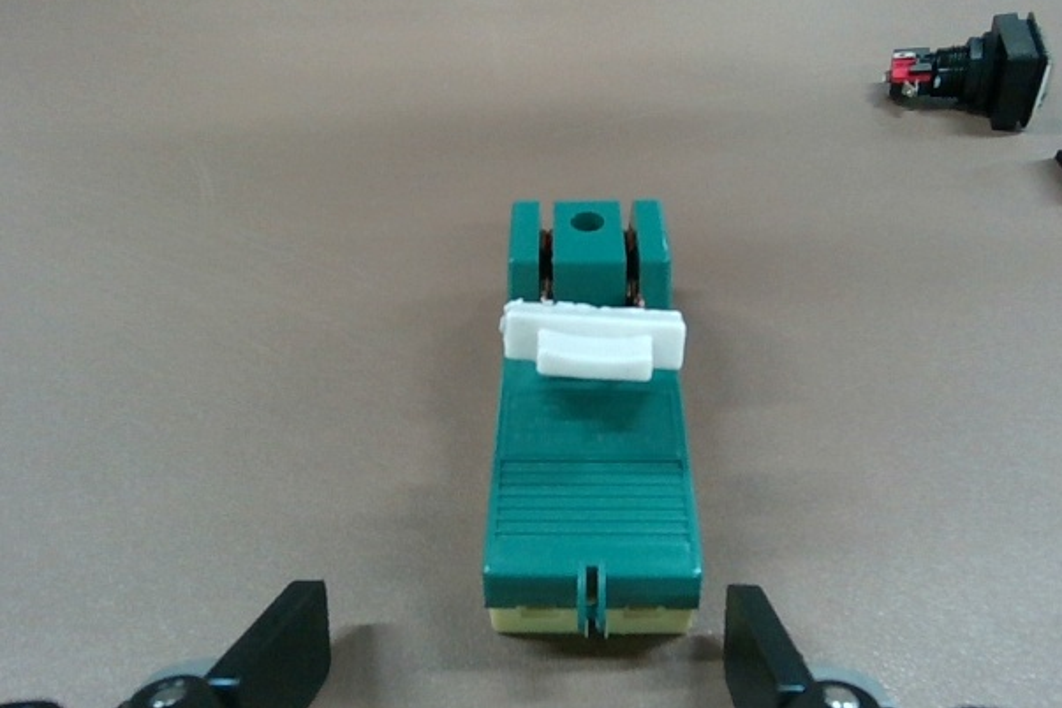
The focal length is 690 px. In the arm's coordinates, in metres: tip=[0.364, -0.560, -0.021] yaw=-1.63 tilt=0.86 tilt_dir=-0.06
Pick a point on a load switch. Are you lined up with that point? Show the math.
Load switch: pixel (590, 464)
Going straight down, the gripper lands at: (526, 623)
Error right in the image ≈ 0.016 m
Error up in the image ≈ 0.017 m
Image right, in the arm's axes = (cos(yaw), sin(yaw)) = (cos(-1.63), sin(-1.63)) = (-0.059, -0.998)
Image up, in the arm's axes = (-sin(yaw), cos(yaw)) = (0.998, -0.059)
Move = error right × image right + error up × image up = 0.016 × (-0.059, -0.998) + 0.017 × (0.998, -0.059) = (0.016, -0.017) m
New position = tip + move = (0.364, -0.560) + (0.016, -0.017) = (0.380, -0.577) m
Length of the move = √(0.016² + (-0.017)²) = 0.023 m
Lined up (within 0.02 m)? 0.023 ≥ 0.02, so no
